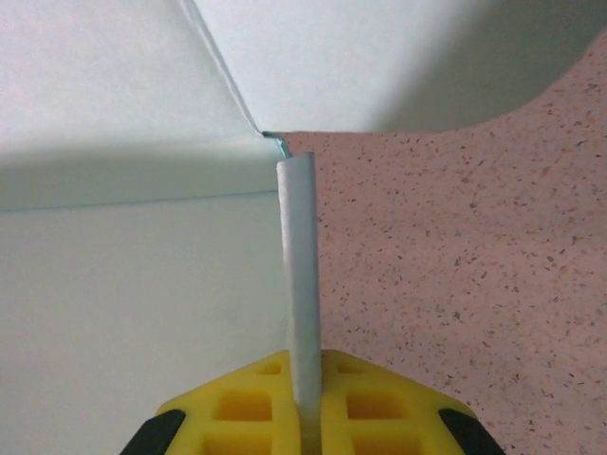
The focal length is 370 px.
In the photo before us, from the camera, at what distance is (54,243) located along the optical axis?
12.2 centimetres

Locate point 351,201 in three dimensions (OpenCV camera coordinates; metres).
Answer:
(0.033, -0.021, 0.264)

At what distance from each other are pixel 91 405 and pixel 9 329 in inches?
1.46

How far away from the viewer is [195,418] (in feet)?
0.202

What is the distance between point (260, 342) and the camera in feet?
0.367

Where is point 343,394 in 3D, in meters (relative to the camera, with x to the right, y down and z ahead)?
(0.007, 0.031, 0.069)

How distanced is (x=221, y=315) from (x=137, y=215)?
4.2cm

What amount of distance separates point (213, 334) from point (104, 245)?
0.151 feet

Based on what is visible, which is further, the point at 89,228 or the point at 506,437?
the point at 506,437

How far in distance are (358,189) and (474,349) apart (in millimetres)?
126

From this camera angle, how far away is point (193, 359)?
116 mm

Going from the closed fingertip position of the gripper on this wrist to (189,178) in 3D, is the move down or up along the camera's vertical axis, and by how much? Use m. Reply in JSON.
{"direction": "up", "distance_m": 0.049}

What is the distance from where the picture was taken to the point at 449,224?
232 mm

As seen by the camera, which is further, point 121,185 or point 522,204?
point 522,204

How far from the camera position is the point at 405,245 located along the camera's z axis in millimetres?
240

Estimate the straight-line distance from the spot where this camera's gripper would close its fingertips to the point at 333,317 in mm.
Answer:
158

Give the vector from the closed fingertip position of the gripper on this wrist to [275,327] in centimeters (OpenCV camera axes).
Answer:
(-1.0, -0.6, 1.8)

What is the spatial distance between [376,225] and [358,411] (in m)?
0.189

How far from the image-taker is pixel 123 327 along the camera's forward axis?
0.117m

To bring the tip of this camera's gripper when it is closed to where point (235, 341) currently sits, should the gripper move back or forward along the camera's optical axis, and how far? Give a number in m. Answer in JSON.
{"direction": "forward", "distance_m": 0.020}

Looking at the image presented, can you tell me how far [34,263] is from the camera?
122mm

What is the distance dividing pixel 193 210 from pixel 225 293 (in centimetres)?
2.7

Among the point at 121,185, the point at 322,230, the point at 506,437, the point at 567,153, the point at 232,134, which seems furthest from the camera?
the point at 322,230

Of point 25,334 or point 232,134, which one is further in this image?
point 25,334

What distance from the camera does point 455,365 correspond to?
21.0cm

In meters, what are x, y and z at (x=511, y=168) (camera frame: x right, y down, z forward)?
(0.126, -0.038, 0.224)

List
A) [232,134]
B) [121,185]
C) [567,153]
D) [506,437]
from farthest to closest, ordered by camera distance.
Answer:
[567,153], [506,437], [121,185], [232,134]
